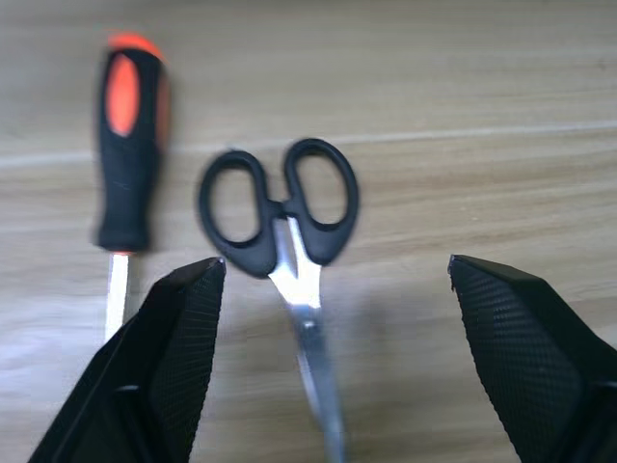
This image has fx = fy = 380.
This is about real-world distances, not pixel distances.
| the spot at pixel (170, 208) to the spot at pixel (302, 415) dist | 10.0 cm |
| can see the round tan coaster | N |
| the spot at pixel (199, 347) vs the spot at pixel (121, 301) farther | the spot at pixel (121, 301) |
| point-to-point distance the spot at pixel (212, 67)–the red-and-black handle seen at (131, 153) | 6.2 cm |
